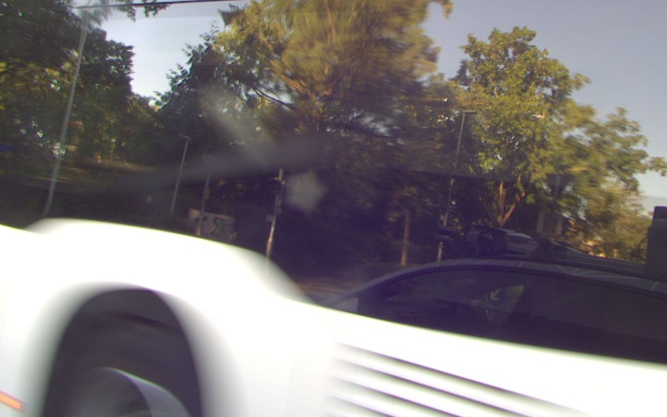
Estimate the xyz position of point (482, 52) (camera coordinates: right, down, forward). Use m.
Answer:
(0.39, -0.39, 1.62)

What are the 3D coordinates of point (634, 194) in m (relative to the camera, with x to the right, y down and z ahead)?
(0.72, -0.03, 1.46)

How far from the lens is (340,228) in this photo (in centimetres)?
182

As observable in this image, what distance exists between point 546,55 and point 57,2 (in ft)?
14.0

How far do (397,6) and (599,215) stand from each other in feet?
2.60

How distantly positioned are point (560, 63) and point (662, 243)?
0.65 metres

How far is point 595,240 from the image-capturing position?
4.61ft

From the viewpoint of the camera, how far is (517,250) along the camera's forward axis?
5.01ft

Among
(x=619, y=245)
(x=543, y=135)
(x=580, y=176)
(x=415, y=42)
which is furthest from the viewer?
(x=415, y=42)

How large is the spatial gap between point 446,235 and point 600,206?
1.38ft

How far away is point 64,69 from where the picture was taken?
21.8 feet

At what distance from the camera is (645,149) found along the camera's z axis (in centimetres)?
140

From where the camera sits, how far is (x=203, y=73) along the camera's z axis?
5.51 meters

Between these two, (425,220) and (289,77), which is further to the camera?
(289,77)

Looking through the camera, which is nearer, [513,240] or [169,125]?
[513,240]

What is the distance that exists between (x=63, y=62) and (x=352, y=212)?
457 cm

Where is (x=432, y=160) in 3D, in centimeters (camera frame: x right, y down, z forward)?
(26, -12, 166)

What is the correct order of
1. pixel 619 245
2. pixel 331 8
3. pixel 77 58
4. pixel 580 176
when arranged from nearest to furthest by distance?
1. pixel 619 245
2. pixel 580 176
3. pixel 331 8
4. pixel 77 58

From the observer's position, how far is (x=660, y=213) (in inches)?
53.4

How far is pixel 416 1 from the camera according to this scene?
5.90 ft

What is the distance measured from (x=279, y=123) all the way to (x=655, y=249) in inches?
50.9

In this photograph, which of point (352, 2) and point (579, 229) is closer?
point (579, 229)

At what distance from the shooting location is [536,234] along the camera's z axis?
4.97ft
